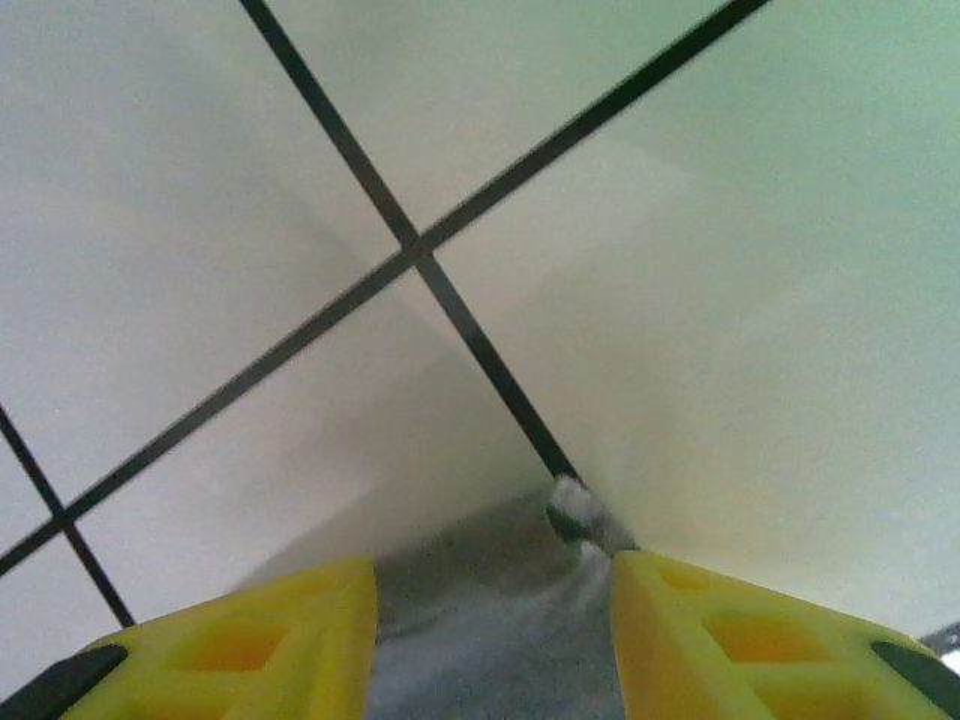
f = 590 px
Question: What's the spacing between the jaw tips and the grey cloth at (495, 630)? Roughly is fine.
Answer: 0.02 m

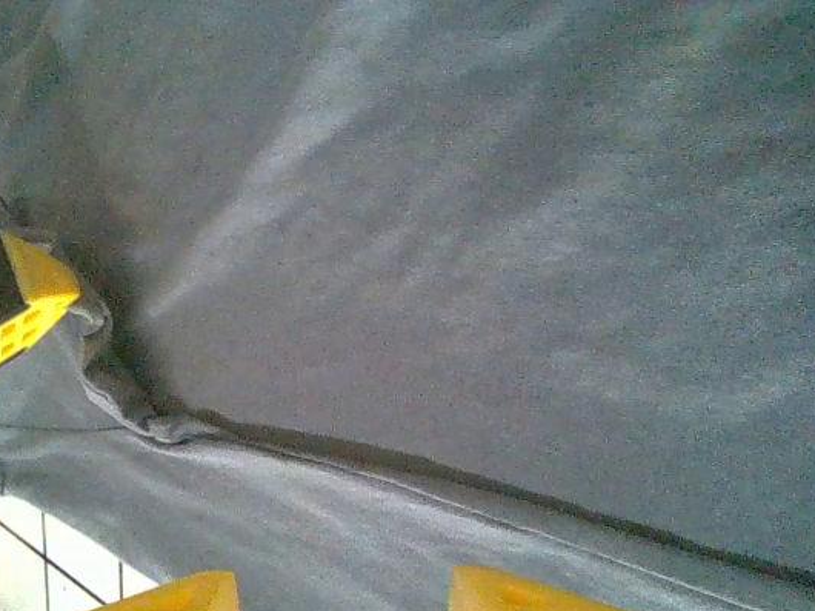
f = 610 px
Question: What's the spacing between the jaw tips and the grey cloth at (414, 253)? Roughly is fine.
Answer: 0.13 m

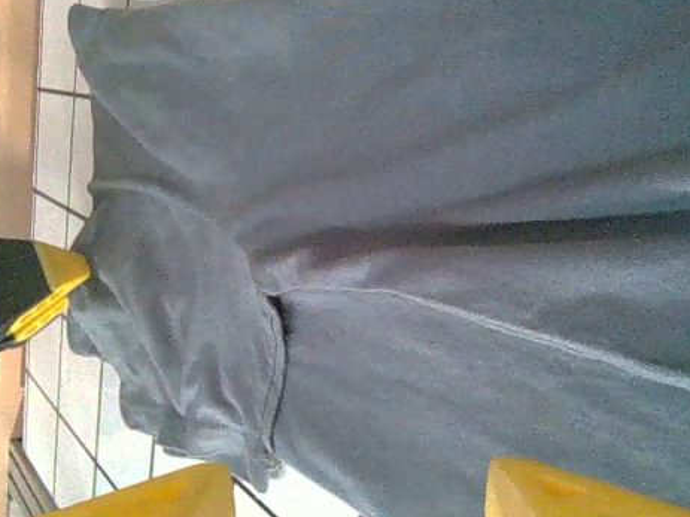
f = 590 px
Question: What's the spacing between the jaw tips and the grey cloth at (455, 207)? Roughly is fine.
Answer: 0.14 m

